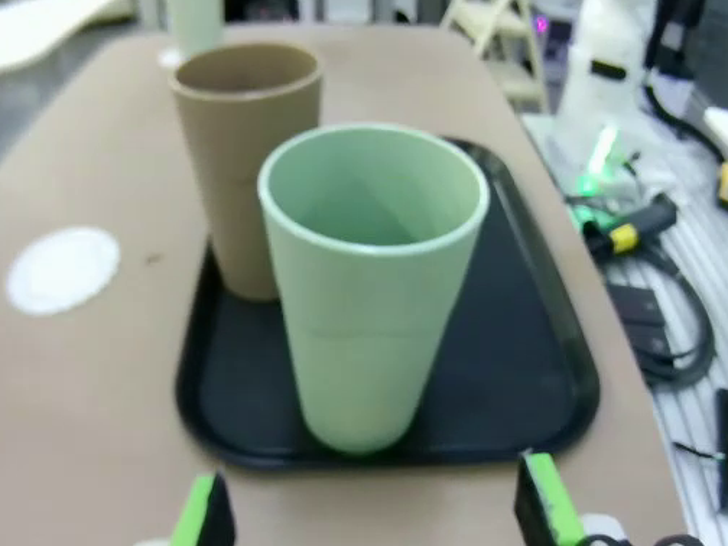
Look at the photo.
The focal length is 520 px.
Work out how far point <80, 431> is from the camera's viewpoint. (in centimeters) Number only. 27.7
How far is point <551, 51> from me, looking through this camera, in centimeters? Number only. 261.1
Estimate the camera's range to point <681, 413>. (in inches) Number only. 18.7
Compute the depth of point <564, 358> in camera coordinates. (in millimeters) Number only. 336
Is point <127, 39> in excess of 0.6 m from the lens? Yes.
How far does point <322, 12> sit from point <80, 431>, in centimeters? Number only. 239.0
